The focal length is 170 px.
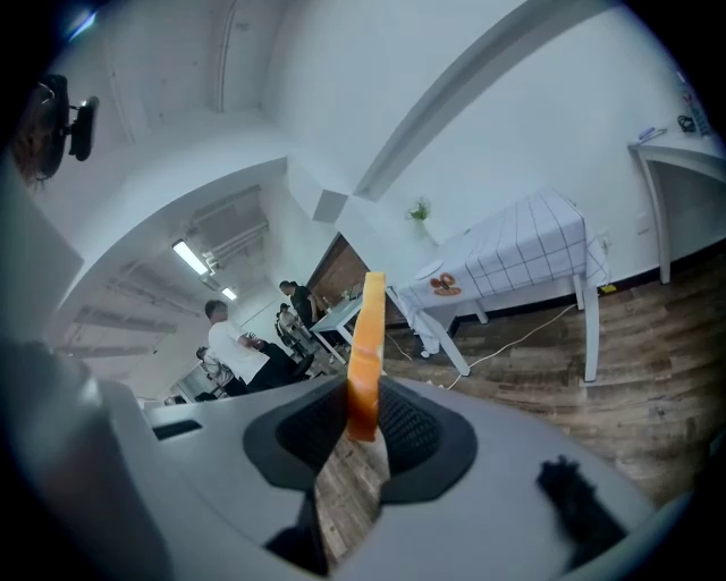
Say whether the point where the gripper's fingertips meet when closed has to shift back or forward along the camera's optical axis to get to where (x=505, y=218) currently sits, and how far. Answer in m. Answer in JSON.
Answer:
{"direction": "forward", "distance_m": 0.524}

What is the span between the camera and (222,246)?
264.4 cm

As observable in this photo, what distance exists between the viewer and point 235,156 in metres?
1.002

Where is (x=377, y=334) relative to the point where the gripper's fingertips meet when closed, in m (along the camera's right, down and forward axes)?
(0.016, -0.020, 0.013)

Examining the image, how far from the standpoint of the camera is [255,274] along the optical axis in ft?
17.599

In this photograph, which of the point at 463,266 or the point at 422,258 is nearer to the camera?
the point at 463,266

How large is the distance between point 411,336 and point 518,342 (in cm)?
113.4

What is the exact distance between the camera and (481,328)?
1.197 m

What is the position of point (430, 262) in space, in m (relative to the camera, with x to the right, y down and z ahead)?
(0.364, -0.140, 0.899)

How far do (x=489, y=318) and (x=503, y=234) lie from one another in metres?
0.976

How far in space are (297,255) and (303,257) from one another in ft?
0.767

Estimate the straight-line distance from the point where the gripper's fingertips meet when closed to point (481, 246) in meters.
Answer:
0.686

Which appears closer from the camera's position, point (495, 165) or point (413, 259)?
point (495, 165)

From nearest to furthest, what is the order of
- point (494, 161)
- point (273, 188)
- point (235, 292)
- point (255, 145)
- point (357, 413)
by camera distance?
point (357, 413) < point (494, 161) < point (255, 145) < point (273, 188) < point (235, 292)

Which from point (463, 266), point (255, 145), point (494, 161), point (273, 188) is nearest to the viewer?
point (463, 266)

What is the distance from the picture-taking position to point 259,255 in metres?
4.578

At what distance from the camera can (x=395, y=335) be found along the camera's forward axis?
2.142 meters

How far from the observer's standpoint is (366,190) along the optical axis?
1.342m

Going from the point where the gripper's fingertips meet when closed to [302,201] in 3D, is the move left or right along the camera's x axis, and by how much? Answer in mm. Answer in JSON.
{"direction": "left", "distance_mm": 572}

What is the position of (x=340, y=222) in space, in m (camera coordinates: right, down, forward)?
(-0.218, -0.610, 1.534)

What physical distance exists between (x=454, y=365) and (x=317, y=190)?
5.585 feet

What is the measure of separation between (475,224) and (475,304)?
2.091 feet

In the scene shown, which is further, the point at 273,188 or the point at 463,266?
the point at 273,188

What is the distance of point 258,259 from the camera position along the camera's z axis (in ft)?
15.418

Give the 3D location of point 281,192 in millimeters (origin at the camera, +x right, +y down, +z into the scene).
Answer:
(-1172, -1366, 2115)

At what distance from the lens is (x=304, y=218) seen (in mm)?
2095

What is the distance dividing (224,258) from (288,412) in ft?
13.215
